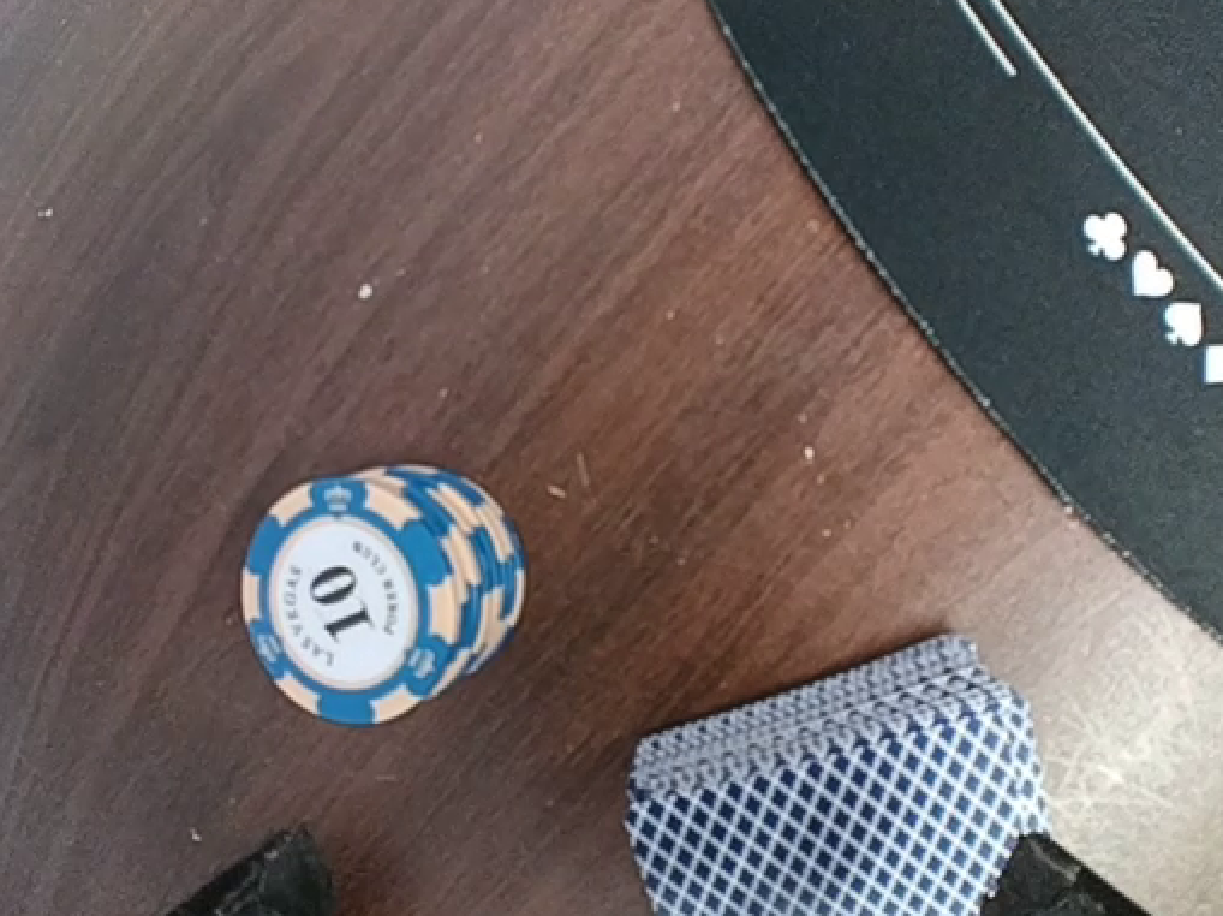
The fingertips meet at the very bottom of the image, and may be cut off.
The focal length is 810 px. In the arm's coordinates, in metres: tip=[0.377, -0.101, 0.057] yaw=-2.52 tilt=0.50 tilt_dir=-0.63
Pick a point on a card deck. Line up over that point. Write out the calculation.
Card deck: pixel (834, 837)
Where the gripper would land: (688, 818)
Offset right in the image ≈ 0.023 m
Offset up in the image ≈ -0.003 m
Image right, in the arm's axes = (cos(yaw), sin(yaw)) = (cos(-2.52), sin(-2.52)) = (-0.813, -0.582)
Image up, in the arm's axes = (-sin(yaw), cos(yaw)) = (0.582, -0.813)
Move = offset right · image right + offset up · image up = 0.023 · (-0.813, -0.582) + (-0.003) · (0.582, -0.813) = (-0.020, -0.011) m
New position = tip + move = (0.377, -0.101) + (-0.020, -0.011) = (0.357, -0.112) m
Length of the move = √((-0.020)² + (-0.011)²) = 0.023 m
Lined up before moving (within 0.02 m)? 0.023 ≥ 0.02, so no
